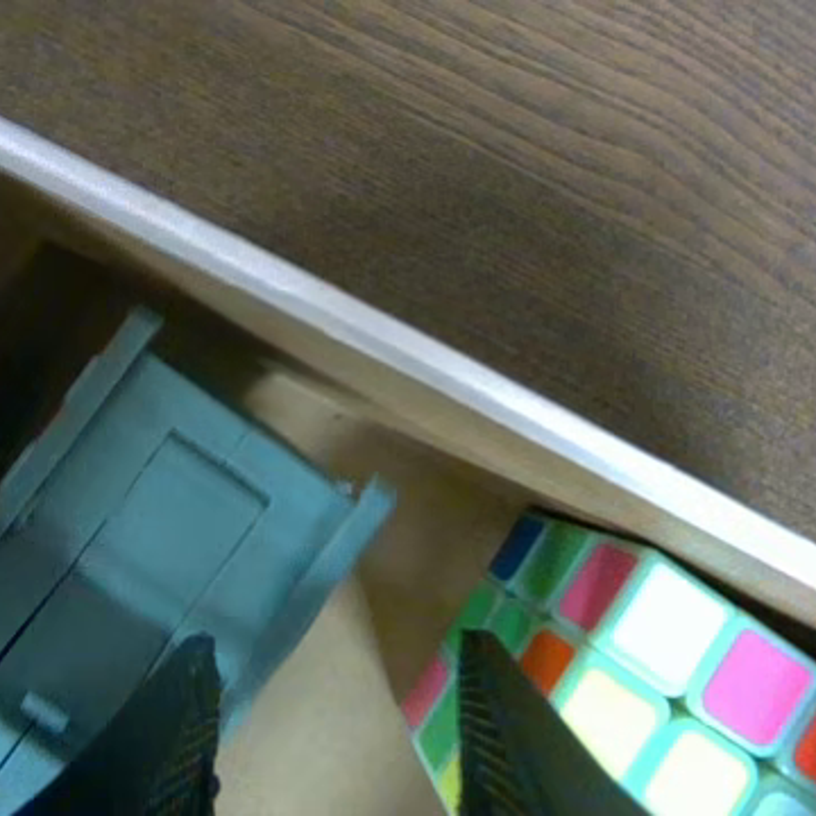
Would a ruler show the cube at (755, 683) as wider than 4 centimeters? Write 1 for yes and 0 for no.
0
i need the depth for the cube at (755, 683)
Its depth is about 12.9 centimeters.
